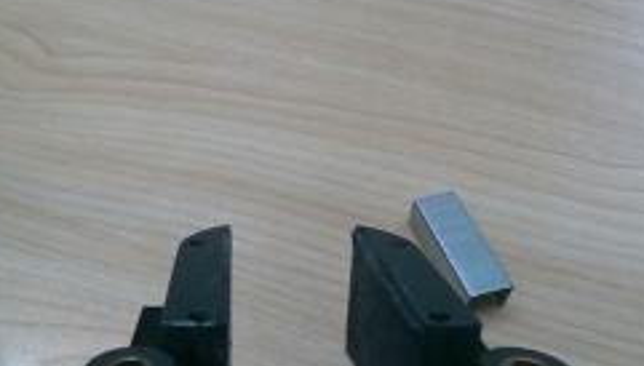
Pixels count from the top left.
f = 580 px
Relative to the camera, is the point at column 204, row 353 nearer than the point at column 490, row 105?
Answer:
Yes
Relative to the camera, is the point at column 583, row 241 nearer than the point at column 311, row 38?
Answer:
Yes
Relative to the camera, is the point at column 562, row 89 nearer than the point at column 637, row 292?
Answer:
No
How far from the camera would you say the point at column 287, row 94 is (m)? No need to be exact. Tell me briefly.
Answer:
Roughly 0.22 meters from the viewpoint.
